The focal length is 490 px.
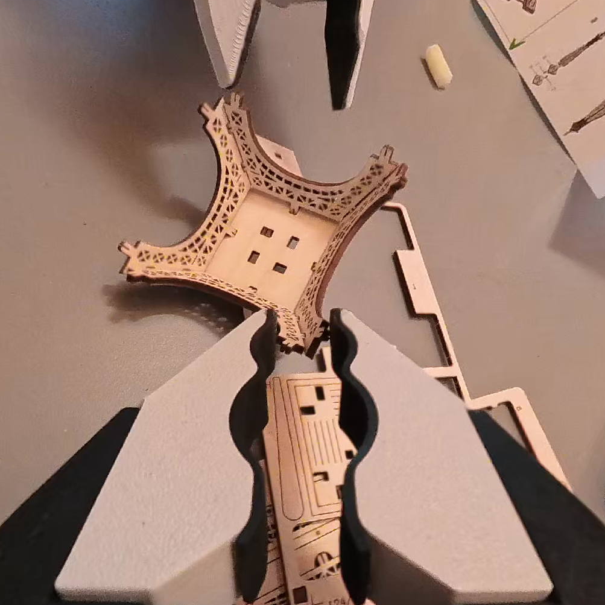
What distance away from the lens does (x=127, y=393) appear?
0.15 m

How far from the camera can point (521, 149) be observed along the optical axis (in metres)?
0.32

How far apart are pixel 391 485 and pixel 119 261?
13.6cm

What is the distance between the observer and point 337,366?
0.12 metres

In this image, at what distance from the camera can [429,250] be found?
24.0 centimetres

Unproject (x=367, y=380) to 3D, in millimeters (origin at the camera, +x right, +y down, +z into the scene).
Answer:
(13, 17, 100)

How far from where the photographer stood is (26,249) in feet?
0.55

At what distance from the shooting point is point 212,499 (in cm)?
7.2

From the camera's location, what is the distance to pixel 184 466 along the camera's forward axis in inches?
3.09

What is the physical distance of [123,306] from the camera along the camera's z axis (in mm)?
169

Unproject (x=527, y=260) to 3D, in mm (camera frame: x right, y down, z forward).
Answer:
(120, -20, 264)

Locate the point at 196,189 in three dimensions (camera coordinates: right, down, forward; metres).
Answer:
(-0.044, -0.044, 0.206)

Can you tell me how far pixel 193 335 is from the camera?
0.566 feet
